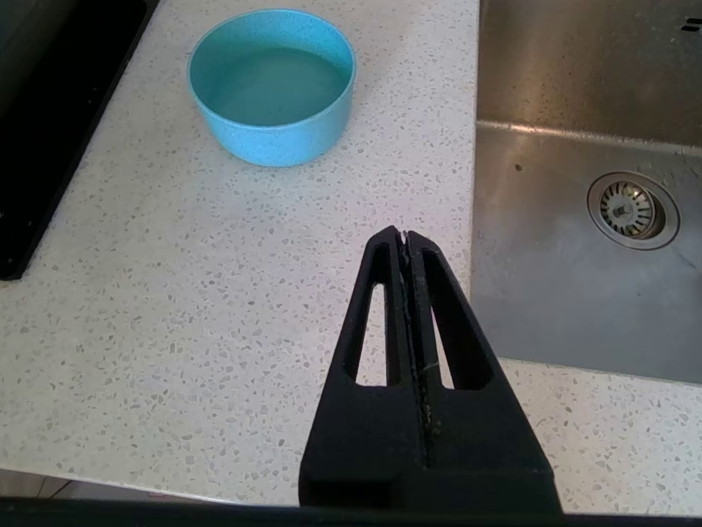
Question: Guess how far pixel <553, 244> is from the lens. Use centimetres. No need to be exact. Return JSON.
Answer: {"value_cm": 44}

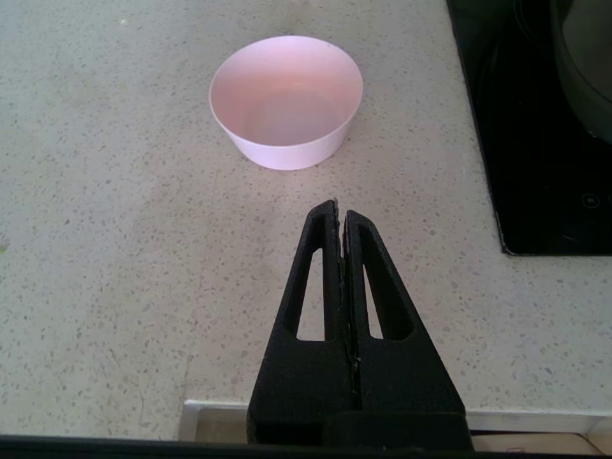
Question: Guess how far pixel <503, 403> is from the lens. Use centimetres. No need to be exact. Return JSON.
Answer: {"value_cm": 25}

